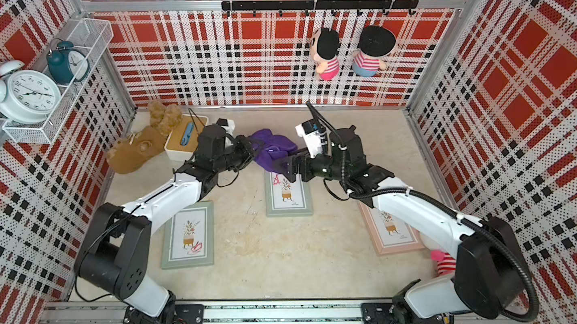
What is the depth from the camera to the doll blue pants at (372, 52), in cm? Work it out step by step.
Real size ≈ 16.3 cm
Edge pixels: (364, 76), (380, 27)
Apparent size = √((380 - 364)² + (76 - 27)²) = 52 px
Focal length ≈ 300 px
Distance = focal length × real size / apparent size = 300 × 16.3 / 52 = 94.0 cm
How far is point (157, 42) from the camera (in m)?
1.047
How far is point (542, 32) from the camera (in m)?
0.694
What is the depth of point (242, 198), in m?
0.984
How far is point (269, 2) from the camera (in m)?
0.903
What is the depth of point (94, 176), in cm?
101.2
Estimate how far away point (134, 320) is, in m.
0.748
